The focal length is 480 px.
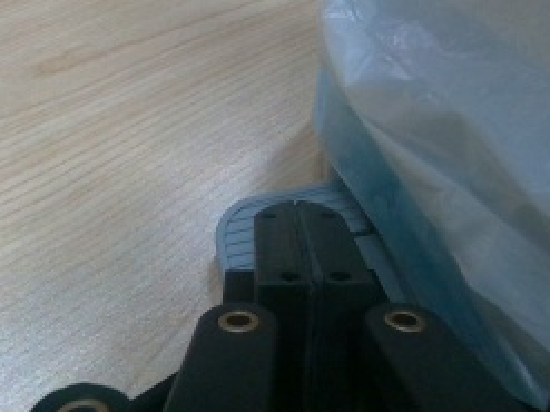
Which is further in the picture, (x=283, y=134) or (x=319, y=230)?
(x=283, y=134)

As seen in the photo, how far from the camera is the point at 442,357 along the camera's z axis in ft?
0.21

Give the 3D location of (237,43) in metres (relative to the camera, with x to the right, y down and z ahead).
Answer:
(-0.014, -0.060, 0.180)

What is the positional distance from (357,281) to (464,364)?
2.1 cm

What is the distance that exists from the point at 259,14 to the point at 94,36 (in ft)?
0.21

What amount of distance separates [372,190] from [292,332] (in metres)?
0.05

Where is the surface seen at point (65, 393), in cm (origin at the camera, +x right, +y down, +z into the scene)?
(-2.6, 2.3, 5.8)

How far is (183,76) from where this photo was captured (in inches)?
6.51

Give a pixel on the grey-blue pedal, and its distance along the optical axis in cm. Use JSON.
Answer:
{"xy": [239, 223], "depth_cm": 12.4}

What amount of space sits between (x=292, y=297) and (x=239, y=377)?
22 millimetres

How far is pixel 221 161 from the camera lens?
0.15 metres

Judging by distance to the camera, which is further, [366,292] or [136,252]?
[136,252]

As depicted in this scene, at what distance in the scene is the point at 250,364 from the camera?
62mm

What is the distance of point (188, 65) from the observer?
0.553 feet

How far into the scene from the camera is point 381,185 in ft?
0.38

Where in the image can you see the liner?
(537, 130)

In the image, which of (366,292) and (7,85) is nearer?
(366,292)

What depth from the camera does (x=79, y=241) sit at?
4.87 inches

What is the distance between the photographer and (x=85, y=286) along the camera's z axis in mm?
117
